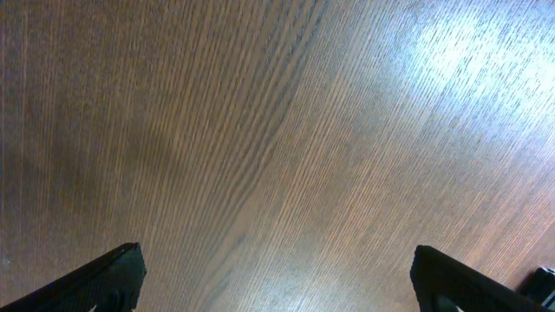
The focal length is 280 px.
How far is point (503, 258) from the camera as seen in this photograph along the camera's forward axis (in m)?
0.280

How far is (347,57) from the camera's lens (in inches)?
6.88

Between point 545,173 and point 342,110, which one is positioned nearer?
point 342,110

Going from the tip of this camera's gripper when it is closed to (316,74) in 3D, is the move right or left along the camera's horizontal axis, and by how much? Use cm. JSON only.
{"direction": "right", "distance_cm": 2.6}

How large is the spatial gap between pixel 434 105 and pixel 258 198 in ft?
0.464

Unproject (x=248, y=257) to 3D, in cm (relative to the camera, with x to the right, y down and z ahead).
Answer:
(-2.1, 8.3, 22.5)

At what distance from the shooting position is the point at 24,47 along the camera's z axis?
0.146m

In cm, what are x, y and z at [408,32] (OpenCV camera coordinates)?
(8.4, -7.7, 17.5)

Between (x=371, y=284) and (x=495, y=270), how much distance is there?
0.137m

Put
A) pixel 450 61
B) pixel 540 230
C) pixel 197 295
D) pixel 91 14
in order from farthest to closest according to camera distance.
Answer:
pixel 540 230
pixel 197 295
pixel 450 61
pixel 91 14

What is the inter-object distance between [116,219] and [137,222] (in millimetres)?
14

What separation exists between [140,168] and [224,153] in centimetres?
5.4

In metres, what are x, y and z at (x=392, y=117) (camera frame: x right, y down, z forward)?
(0.082, -0.026, 0.196)

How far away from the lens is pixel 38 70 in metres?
0.151

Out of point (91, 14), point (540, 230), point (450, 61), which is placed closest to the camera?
point (91, 14)

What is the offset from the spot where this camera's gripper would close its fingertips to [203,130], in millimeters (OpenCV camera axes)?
(-45, -50, 83)

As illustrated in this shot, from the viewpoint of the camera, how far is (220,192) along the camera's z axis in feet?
0.649

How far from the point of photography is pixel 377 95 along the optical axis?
7.40 inches

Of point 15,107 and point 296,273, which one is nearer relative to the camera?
point 15,107

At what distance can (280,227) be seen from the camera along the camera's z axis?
0.717ft

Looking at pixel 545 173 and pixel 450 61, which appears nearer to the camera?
pixel 450 61

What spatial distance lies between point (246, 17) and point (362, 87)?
0.085 m

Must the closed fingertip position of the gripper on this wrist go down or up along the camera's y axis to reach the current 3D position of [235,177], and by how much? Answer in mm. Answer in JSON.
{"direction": "up", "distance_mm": 19}

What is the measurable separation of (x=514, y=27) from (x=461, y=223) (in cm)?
16.0

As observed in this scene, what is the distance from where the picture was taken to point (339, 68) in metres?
0.177

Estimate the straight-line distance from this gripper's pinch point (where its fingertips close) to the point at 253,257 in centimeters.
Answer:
14.1

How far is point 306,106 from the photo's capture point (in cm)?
18.3
